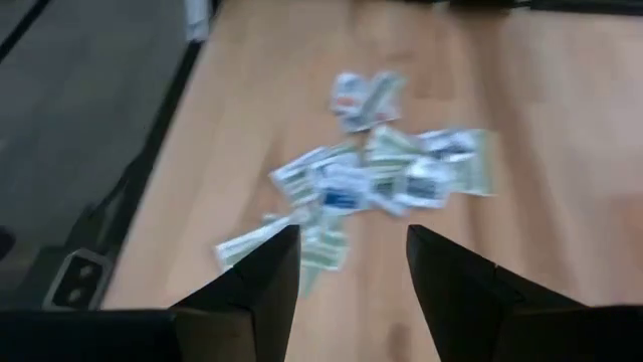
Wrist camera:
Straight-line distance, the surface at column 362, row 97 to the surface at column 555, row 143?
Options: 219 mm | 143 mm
219 mm
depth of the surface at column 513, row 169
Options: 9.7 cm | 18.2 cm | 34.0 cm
34.0 cm
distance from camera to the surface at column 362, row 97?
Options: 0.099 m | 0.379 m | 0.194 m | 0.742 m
0.379 m
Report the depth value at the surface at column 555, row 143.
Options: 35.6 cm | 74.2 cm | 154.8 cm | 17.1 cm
35.6 cm
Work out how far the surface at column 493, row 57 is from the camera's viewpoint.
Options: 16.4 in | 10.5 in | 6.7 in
16.4 in
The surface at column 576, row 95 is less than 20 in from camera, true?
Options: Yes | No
Yes
